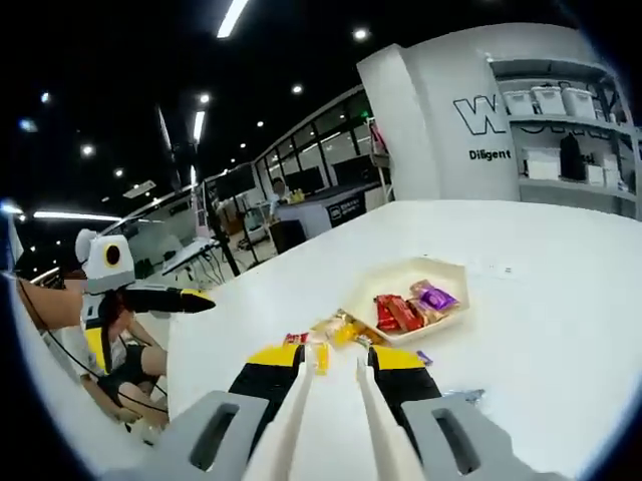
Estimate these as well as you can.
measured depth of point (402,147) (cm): 229.1
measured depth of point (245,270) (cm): 315.1
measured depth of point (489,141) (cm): 167.6
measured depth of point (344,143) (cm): 369.8
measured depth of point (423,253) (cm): 49.5
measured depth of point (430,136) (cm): 202.6
